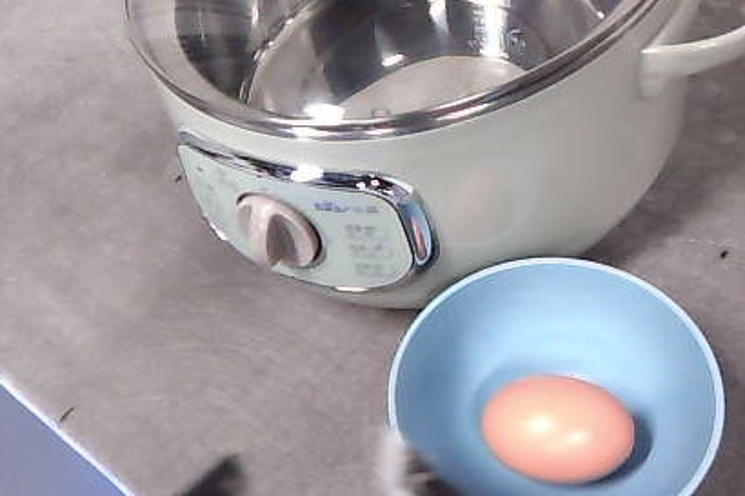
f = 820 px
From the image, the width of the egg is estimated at 5.8cm.
